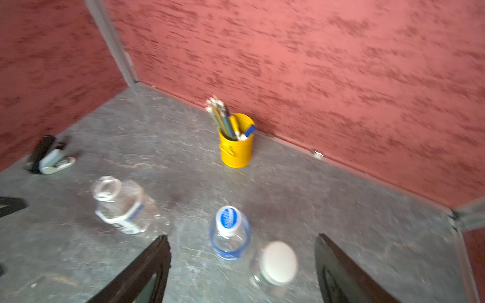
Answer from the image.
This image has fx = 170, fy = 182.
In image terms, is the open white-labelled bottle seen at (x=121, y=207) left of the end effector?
Yep.
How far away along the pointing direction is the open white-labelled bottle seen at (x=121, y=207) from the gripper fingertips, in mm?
122 mm.
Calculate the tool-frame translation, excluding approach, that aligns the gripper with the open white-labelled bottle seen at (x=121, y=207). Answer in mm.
Left 175 mm and down 95 mm.
